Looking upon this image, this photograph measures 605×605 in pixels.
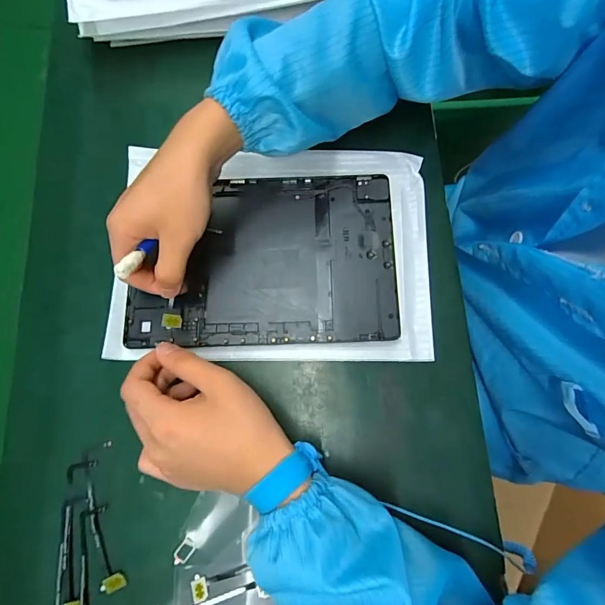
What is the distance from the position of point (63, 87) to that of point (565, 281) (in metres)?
0.496

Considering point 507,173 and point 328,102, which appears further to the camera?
point 507,173

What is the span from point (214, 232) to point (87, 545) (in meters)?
0.266

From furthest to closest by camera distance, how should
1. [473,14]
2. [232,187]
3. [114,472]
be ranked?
[232,187]
[114,472]
[473,14]

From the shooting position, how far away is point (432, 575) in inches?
10.36

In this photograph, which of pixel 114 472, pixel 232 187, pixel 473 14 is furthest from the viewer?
pixel 232 187

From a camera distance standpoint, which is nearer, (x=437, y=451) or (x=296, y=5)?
(x=437, y=451)

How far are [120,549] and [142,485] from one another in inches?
1.79

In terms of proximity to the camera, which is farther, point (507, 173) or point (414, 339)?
point (507, 173)

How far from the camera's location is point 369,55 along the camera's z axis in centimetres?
29.1

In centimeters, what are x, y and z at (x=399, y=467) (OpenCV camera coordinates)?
(7.9, 13.1, 32.6)

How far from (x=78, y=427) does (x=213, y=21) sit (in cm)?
38.7

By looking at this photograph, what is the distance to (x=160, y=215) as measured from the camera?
28.6 centimetres

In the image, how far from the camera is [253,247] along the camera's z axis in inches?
14.54

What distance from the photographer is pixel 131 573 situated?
0.328 m

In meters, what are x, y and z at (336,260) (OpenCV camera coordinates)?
(0.031, -0.038, 0.358)

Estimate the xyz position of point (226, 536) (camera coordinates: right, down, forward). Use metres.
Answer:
(-0.058, 0.181, 0.330)

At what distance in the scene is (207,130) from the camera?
27.4cm

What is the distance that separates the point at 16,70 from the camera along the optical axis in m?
0.443

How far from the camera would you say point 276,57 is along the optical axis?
10.89 inches

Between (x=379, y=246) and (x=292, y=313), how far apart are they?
99mm

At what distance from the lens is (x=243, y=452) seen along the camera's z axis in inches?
10.75

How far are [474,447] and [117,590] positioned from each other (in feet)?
0.967
